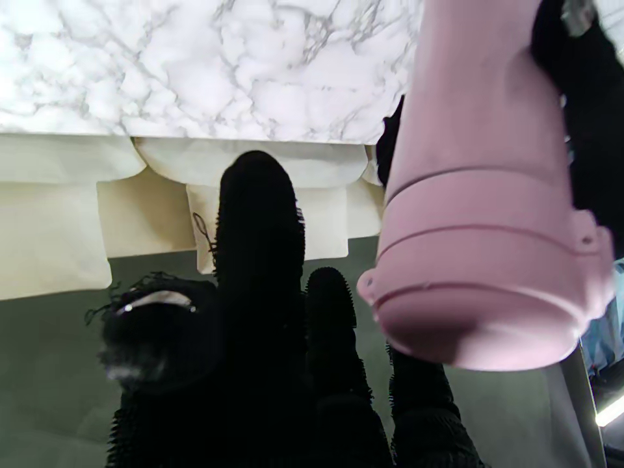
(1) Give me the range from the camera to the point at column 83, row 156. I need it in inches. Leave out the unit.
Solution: 20.2
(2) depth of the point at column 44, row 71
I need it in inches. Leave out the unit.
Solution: 11.8
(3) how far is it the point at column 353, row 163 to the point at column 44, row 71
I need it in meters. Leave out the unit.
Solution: 0.545
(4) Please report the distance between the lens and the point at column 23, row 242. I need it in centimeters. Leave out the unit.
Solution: 46.7
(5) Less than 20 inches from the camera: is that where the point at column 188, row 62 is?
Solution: Yes.
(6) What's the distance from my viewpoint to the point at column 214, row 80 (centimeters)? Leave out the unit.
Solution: 34.7
